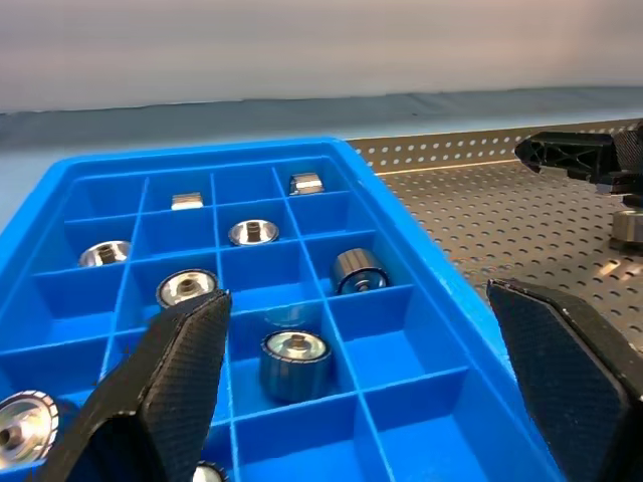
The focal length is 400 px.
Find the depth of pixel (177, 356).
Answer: The depth is 70 millimeters.
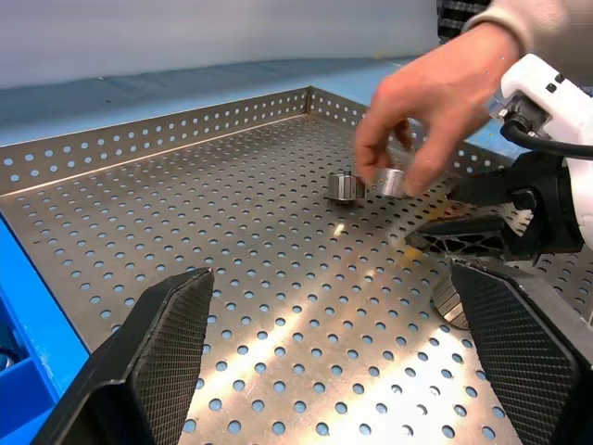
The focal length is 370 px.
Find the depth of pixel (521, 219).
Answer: The depth is 341 millimeters.
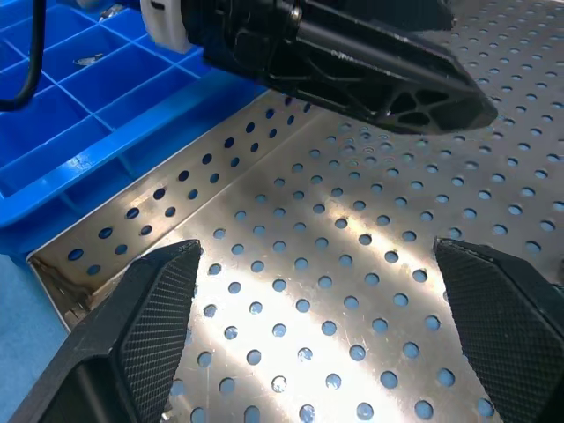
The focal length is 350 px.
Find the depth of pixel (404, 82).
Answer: The depth is 104 millimeters.
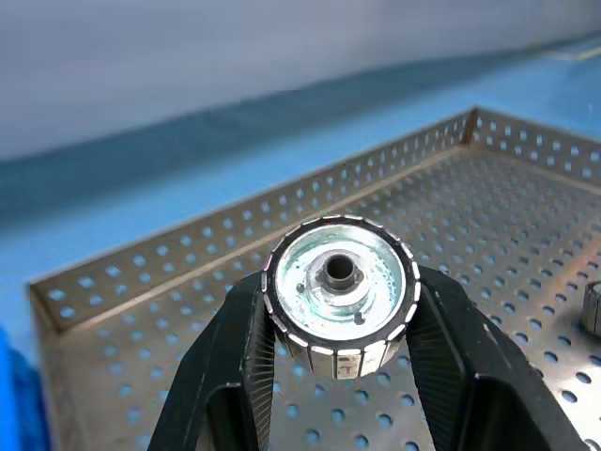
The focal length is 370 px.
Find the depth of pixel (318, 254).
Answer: The depth is 93 millimeters.
